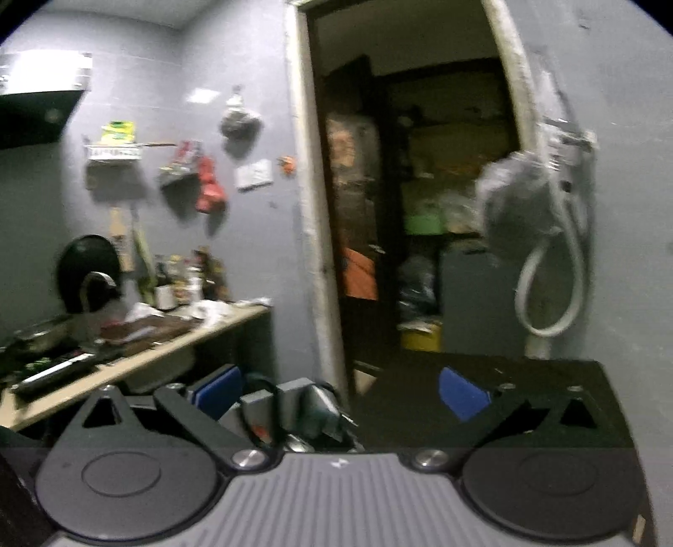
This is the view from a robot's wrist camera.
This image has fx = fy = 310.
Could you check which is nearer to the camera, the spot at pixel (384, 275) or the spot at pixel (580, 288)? The spot at pixel (580, 288).
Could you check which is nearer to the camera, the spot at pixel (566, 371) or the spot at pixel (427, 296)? The spot at pixel (566, 371).
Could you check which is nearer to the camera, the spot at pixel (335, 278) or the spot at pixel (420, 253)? The spot at pixel (335, 278).
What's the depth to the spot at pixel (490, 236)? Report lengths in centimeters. 67.7 cm.
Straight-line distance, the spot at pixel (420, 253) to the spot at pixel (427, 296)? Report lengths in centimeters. 38.0 cm.
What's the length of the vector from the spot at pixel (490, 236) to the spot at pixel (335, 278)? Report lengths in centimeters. 61.3 cm.
